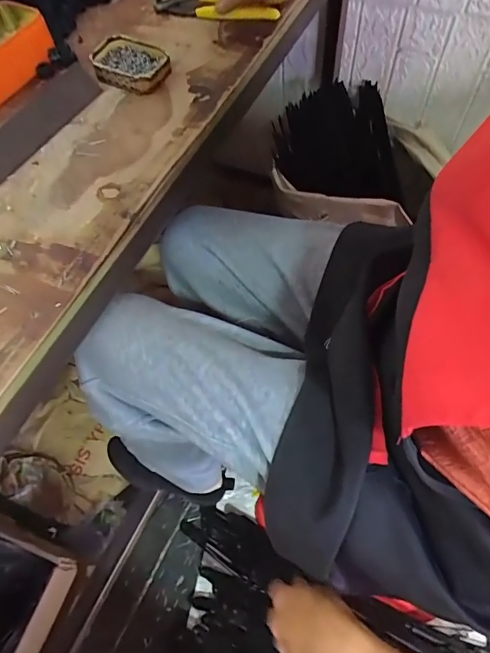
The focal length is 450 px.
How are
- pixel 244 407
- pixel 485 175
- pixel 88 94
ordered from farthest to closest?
pixel 88 94, pixel 244 407, pixel 485 175

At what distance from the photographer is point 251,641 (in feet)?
2.772

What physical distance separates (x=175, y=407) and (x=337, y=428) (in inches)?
6.21

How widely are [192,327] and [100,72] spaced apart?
0.303 metres

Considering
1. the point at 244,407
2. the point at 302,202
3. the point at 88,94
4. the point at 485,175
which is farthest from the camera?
the point at 302,202

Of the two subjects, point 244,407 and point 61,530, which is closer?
point 244,407

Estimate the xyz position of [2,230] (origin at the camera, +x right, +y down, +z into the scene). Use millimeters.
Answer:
(-231, -92, 430)

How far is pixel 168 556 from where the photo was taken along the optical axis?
94.1 centimetres

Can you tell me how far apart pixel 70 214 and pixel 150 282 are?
692mm

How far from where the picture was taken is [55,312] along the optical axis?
1.271 ft

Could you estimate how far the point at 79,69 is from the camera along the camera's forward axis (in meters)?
0.509

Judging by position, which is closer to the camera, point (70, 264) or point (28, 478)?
point (70, 264)

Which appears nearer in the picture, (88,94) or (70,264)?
(70,264)

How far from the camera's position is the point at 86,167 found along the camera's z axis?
465 millimetres

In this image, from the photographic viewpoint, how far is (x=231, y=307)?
60.1cm

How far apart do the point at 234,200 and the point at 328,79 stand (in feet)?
1.146

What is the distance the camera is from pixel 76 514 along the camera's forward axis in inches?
38.05

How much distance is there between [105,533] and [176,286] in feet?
1.884

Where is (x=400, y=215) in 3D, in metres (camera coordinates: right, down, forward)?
(0.290, -0.207, 0.842)

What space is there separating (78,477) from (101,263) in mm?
762

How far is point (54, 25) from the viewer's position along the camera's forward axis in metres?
0.536

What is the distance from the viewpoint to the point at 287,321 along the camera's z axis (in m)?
0.582

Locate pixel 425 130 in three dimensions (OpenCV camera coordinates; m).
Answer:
(0.358, -0.389, 0.895)
